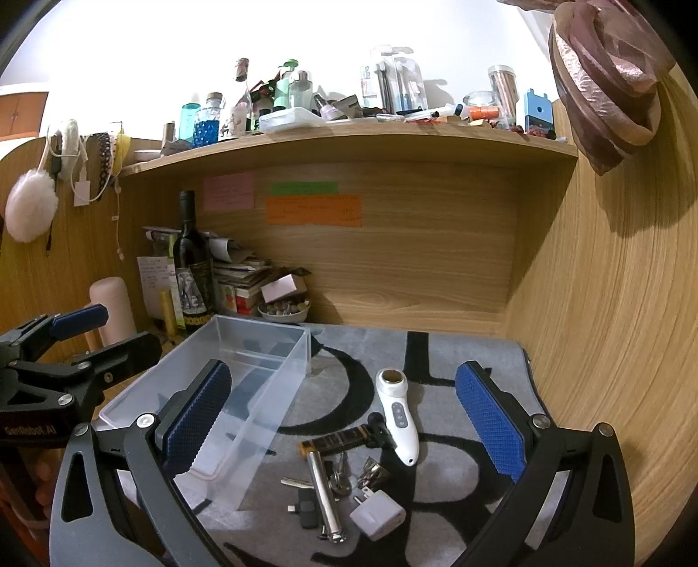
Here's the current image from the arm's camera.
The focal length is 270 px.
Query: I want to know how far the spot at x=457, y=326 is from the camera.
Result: 0.542 m.
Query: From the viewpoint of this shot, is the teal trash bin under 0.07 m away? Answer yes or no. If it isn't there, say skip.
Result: skip
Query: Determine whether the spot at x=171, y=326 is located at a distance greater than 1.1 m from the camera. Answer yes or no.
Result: No.
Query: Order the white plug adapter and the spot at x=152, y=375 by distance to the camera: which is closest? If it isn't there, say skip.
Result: The white plug adapter.
